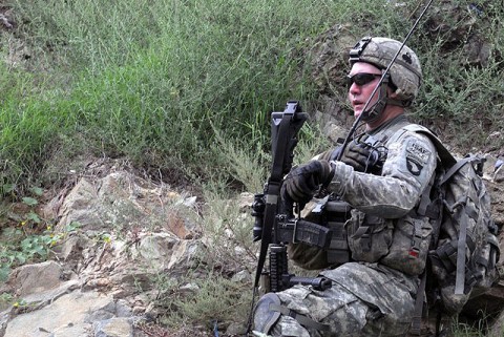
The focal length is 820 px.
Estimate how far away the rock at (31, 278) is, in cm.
500.8
